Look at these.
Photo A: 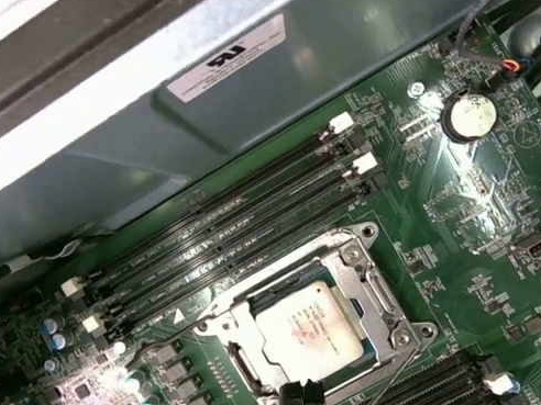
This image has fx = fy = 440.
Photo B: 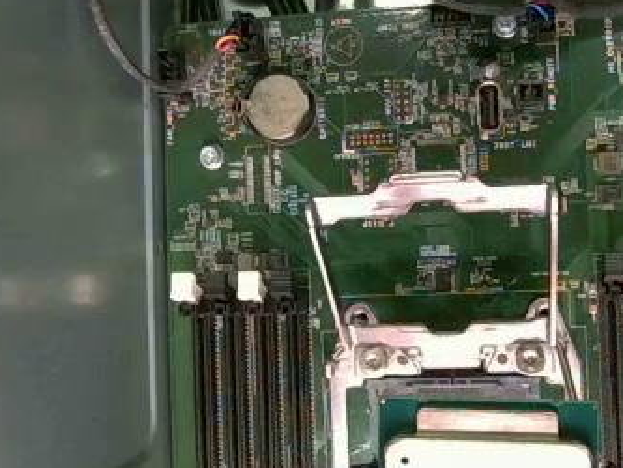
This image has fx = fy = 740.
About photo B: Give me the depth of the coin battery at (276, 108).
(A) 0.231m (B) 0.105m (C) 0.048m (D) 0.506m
(A) 0.231m
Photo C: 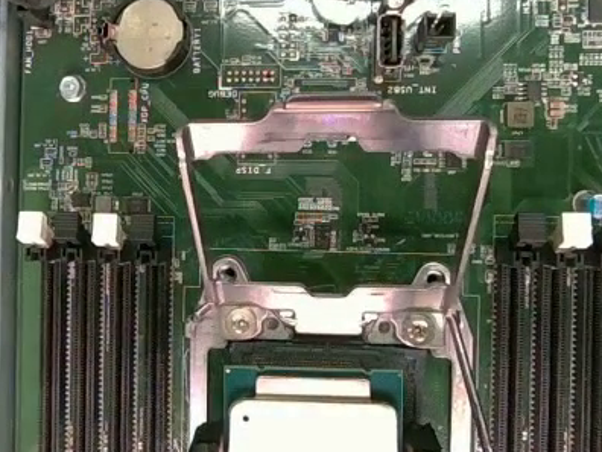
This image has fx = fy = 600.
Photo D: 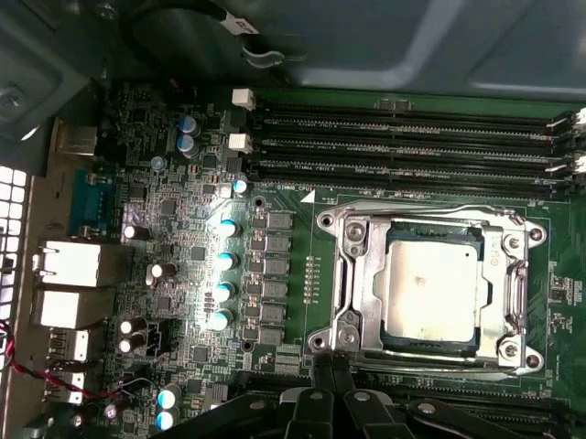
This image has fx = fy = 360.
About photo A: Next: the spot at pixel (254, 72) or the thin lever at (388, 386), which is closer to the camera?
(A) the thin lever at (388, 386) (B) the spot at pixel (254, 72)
(B) the spot at pixel (254, 72)
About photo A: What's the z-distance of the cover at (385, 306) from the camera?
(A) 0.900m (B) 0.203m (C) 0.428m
(B) 0.203m
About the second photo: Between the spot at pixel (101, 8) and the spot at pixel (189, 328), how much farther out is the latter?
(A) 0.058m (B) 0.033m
(B) 0.033m
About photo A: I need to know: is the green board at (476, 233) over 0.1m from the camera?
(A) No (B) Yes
(B) Yes
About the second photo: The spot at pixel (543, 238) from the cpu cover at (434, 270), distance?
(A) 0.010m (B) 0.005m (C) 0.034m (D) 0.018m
(C) 0.034m
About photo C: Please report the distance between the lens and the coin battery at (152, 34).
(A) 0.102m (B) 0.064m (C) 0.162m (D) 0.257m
(C) 0.162m
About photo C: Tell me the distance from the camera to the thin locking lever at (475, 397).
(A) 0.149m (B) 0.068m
(A) 0.149m
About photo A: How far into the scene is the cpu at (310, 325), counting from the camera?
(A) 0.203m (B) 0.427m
(A) 0.203m
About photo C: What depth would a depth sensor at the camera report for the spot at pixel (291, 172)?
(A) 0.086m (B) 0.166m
(B) 0.166m
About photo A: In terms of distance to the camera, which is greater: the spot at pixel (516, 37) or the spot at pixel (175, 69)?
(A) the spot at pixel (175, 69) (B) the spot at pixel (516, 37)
(B) the spot at pixel (516, 37)
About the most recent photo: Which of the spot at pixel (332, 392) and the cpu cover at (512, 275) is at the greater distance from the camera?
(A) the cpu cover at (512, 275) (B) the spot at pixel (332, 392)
(A) the cpu cover at (512, 275)
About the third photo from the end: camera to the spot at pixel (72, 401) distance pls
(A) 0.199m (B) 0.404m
(A) 0.199m
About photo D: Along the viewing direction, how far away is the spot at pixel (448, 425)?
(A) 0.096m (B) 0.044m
(A) 0.096m
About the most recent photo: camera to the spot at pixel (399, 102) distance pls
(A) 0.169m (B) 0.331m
(A) 0.169m
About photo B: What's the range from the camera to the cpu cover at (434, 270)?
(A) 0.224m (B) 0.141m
(A) 0.224m
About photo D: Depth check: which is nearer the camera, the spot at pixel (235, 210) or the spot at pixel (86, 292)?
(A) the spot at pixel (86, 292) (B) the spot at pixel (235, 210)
(A) the spot at pixel (86, 292)
